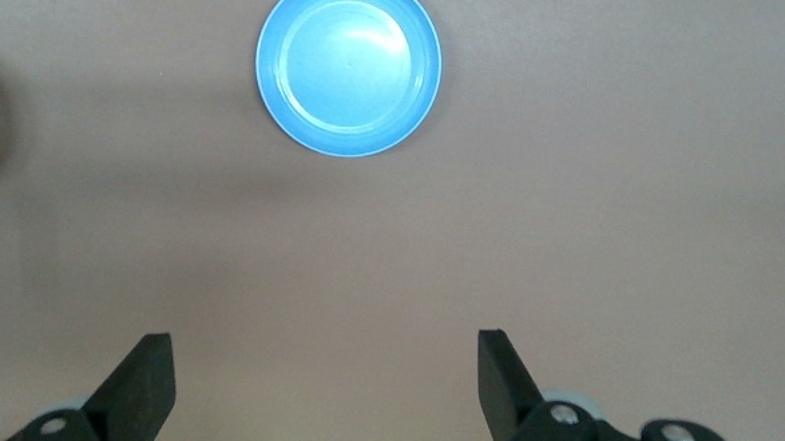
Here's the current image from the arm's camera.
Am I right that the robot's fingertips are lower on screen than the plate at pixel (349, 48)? Yes.
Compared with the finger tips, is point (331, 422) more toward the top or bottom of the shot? Bottom.
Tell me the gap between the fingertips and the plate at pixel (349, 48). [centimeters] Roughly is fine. 44 cm.
